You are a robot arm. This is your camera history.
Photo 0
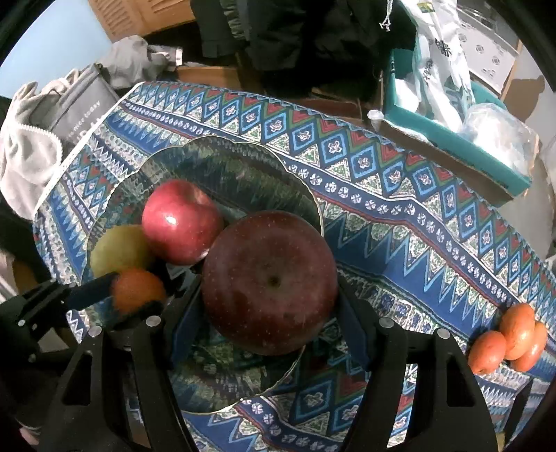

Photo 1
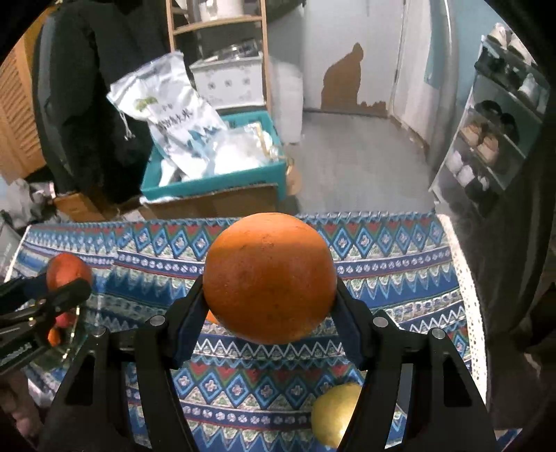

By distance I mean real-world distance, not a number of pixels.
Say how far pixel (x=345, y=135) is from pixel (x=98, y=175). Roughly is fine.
approx. 51 inches
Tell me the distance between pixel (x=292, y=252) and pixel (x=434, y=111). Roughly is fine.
approx. 62 inches
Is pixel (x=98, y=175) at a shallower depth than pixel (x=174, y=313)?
no
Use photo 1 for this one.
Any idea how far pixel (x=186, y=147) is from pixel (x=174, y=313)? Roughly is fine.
approx. 19 inches
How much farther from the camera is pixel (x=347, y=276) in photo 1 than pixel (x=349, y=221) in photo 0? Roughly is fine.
4 inches
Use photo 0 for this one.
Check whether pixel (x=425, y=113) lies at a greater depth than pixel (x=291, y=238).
yes
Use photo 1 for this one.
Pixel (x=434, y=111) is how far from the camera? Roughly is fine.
approx. 38 inches
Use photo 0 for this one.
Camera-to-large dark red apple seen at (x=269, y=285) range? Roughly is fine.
approx. 3 inches
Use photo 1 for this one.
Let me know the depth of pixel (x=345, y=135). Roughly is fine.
approx. 48 inches
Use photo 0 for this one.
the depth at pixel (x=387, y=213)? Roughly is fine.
approx. 7 inches
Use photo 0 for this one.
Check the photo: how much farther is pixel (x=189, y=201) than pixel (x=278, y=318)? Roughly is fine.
approx. 3 inches
